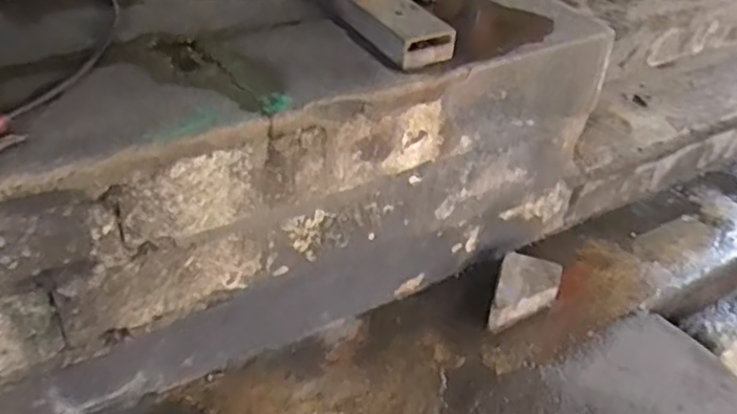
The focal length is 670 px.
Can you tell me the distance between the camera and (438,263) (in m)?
1.647

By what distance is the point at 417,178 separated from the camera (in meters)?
1.444

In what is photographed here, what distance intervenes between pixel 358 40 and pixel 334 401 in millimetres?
748

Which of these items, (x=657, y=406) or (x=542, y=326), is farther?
(x=542, y=326)

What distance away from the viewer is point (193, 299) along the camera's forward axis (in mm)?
1285

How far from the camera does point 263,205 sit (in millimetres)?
1255

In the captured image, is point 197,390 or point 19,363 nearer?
point 19,363

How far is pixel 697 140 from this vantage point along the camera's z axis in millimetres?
1953

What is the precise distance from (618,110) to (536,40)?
65.4 cm

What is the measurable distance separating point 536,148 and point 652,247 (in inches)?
19.90

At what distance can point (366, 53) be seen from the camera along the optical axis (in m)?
1.354

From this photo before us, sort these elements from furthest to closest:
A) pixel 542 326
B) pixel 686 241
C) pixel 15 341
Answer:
pixel 686 241, pixel 542 326, pixel 15 341

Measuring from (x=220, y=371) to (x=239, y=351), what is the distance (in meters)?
0.056

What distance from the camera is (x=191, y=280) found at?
125.9 centimetres

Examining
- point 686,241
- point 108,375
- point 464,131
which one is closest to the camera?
point 108,375

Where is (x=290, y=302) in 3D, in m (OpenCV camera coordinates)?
(-0.166, 0.204, 1.440)

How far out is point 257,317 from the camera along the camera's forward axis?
4.620 ft

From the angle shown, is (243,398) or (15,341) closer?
(15,341)

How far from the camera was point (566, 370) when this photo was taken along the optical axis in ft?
4.945

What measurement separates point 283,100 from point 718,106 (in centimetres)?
143.0

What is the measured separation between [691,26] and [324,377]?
62.01 inches

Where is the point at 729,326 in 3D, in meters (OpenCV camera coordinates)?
(0.901, 0.299, 1.683)

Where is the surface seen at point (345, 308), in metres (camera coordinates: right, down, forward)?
(-0.054, 0.238, 1.574)
